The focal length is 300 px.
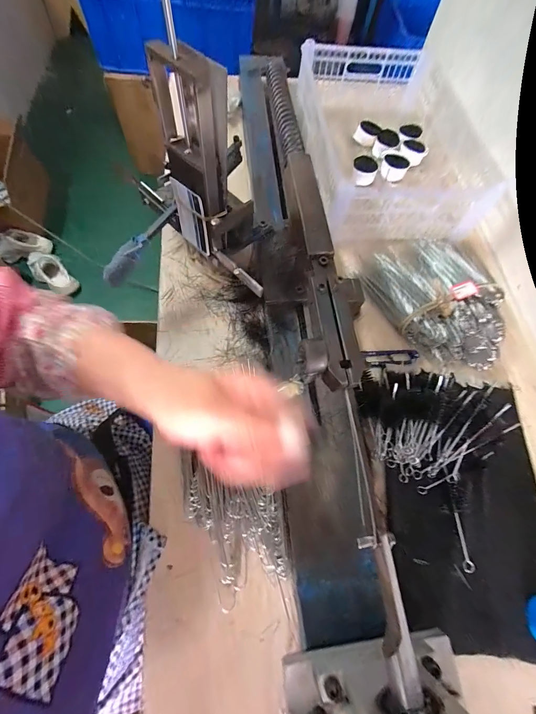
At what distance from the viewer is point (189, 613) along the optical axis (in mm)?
322

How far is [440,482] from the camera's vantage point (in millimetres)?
371

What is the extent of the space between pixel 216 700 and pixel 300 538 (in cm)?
17.2

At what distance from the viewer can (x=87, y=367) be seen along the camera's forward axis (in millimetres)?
237

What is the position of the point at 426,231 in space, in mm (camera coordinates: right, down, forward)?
(282, -222, 534)

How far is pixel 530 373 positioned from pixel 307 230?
0.41 meters

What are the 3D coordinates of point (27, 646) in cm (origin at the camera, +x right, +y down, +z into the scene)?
(-13.6, 16.4, 17.0)

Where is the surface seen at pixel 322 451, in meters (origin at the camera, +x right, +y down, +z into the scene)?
(0.061, 0.106, 0.335)

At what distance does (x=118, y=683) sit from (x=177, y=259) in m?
0.54

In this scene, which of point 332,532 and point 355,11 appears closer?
point 332,532

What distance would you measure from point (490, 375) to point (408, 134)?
49.5 cm

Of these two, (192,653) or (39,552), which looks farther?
(192,653)

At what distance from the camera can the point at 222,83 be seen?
25.3 centimetres

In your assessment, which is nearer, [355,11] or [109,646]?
[109,646]

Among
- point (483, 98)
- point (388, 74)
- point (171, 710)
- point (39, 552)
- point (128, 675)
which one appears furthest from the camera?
point (388, 74)

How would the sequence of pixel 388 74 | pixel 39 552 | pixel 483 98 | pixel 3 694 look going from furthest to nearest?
pixel 388 74
pixel 483 98
pixel 39 552
pixel 3 694

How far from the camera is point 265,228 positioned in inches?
17.82

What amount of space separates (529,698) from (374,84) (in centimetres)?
98.4

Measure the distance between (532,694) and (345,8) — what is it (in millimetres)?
2453

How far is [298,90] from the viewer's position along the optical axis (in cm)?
63.0

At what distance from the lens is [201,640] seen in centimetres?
31.5

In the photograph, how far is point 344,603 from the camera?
29.9 centimetres

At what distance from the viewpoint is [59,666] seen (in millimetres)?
183
